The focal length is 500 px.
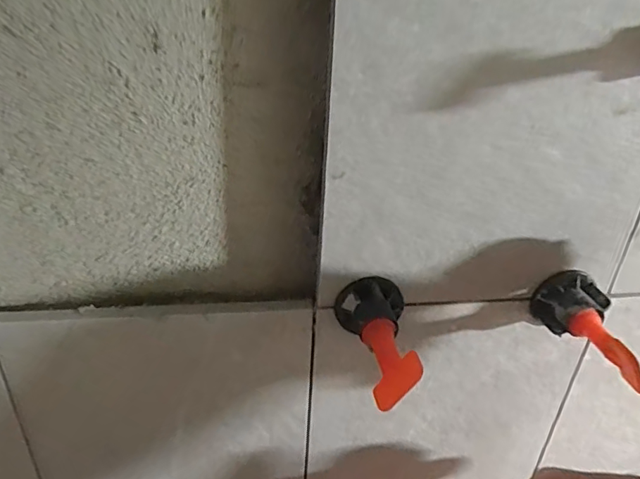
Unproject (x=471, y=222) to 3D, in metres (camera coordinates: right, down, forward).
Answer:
(0.067, -0.007, 0.225)

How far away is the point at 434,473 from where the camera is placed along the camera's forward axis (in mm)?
313

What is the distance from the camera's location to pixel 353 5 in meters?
0.175

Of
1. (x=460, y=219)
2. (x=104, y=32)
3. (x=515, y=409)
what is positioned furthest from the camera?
(x=515, y=409)

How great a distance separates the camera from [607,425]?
0.316 meters

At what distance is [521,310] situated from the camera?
255 millimetres

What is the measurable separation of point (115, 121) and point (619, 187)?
0.725ft

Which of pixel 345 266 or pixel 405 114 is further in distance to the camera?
pixel 345 266

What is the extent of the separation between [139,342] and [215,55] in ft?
0.438

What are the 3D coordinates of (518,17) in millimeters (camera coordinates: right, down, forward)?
(72, -81, 187)

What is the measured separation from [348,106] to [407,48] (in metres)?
0.029

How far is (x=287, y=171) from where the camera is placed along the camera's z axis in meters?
0.225

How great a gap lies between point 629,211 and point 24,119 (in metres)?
0.267

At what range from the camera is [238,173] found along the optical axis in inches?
8.73

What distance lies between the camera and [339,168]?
0.664 ft

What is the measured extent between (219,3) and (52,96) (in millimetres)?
75

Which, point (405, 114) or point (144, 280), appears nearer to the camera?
point (405, 114)

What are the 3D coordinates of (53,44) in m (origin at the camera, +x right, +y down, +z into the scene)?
(-0.101, -0.074, 0.184)

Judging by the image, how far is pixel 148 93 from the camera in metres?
0.198

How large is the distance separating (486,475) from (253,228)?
227mm

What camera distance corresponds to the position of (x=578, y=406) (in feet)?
0.991

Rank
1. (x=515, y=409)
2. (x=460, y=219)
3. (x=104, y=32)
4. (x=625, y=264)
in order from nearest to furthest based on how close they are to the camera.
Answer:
(x=104, y=32), (x=460, y=219), (x=625, y=264), (x=515, y=409)

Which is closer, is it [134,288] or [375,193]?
[375,193]
